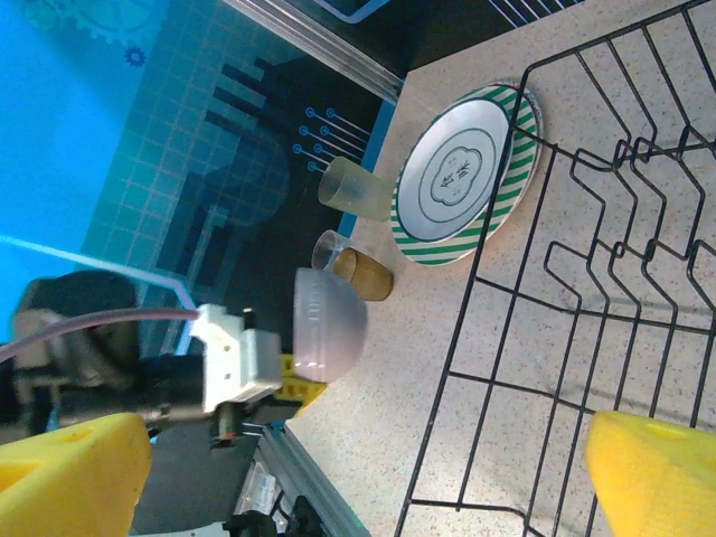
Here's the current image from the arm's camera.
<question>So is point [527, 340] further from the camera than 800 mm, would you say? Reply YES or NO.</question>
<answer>NO</answer>
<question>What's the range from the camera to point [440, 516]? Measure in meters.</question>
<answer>0.468 m</answer>
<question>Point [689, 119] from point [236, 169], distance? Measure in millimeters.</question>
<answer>651 mm</answer>
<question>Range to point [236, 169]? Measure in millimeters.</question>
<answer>781 mm</answer>
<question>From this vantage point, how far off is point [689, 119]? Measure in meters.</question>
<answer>0.375 m</answer>
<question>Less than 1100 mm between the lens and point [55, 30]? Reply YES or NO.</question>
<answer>YES</answer>
